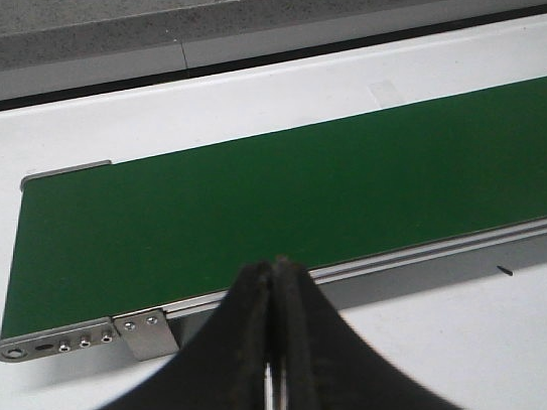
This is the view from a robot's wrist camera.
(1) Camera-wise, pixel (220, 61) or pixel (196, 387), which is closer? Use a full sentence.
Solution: In this photo, of pixel (220, 61) and pixel (196, 387), the one closer to the camera is pixel (196, 387).
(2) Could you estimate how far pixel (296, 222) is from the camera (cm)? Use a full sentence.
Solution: Seen from the camera, pixel (296, 222) lies at a depth of 38.3 cm.
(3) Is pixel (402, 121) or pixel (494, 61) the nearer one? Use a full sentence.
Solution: Between pixel (402, 121) and pixel (494, 61), the one closer to the camera is pixel (402, 121).
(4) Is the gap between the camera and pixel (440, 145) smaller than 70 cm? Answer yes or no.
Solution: Yes
